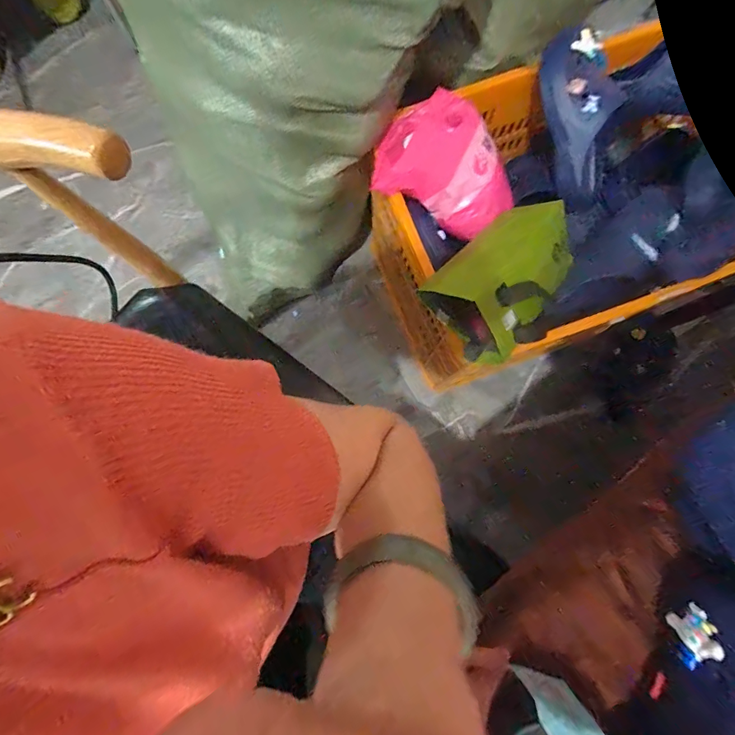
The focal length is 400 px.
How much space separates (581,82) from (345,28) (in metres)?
0.41

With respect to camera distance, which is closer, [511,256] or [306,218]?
[511,256]

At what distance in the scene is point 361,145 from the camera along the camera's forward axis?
63.3 centimetres

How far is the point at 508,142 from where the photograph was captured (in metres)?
0.88

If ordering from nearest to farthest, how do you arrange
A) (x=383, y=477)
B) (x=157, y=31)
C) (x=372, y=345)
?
(x=383, y=477)
(x=157, y=31)
(x=372, y=345)

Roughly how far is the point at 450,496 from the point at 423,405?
22.6 cm

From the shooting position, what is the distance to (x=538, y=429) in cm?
93.6

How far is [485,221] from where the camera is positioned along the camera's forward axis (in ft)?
2.26

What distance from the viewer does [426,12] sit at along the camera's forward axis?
0.47 meters

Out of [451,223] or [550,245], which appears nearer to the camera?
[550,245]

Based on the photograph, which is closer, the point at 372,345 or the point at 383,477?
the point at 383,477

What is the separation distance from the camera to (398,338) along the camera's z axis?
1.02 meters

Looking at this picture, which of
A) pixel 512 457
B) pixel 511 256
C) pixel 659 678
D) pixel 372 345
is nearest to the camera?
pixel 659 678

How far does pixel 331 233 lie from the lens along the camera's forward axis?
2.758 ft

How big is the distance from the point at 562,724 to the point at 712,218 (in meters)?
0.75

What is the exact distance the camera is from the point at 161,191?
3.592 feet

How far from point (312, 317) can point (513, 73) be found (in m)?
0.65

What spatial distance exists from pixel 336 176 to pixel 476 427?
63.7 centimetres

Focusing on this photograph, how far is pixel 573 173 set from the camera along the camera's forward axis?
2.304ft

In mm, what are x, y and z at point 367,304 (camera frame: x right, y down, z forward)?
(1, -165, 1050)

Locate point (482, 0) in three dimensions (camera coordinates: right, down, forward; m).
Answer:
(0.208, -0.665, 0.727)

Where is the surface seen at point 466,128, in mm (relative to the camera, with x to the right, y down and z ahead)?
(151, -363, 610)

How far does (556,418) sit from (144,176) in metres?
1.22
